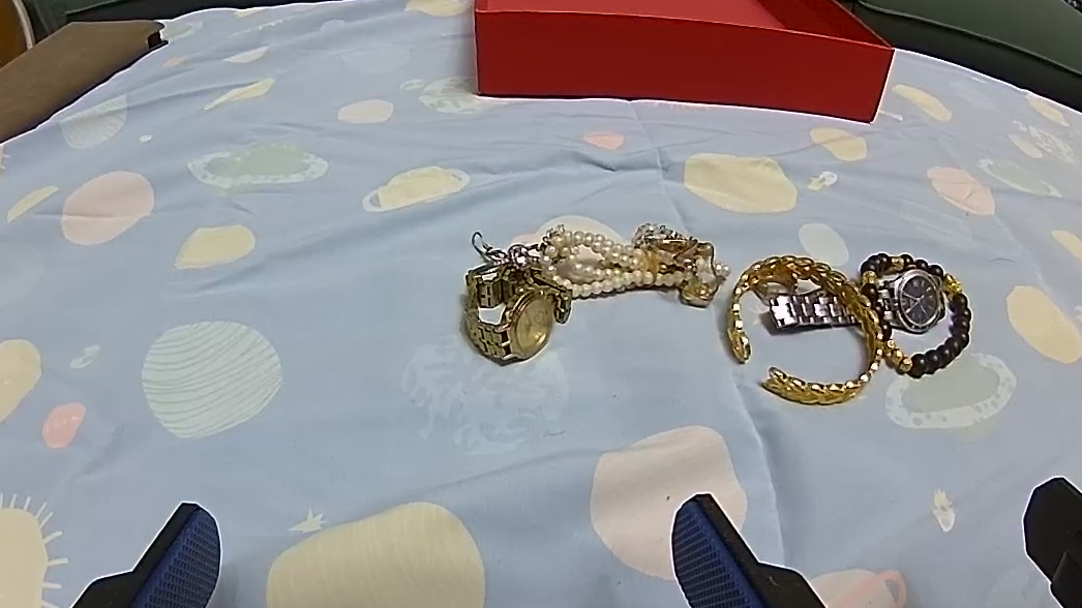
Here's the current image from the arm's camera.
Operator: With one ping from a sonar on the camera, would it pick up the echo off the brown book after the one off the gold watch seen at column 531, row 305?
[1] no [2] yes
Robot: 2
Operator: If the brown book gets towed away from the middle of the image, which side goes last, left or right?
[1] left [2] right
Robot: 2
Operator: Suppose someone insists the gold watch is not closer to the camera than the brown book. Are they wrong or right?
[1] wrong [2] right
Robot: 1
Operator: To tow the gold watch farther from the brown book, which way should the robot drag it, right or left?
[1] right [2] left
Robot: 1
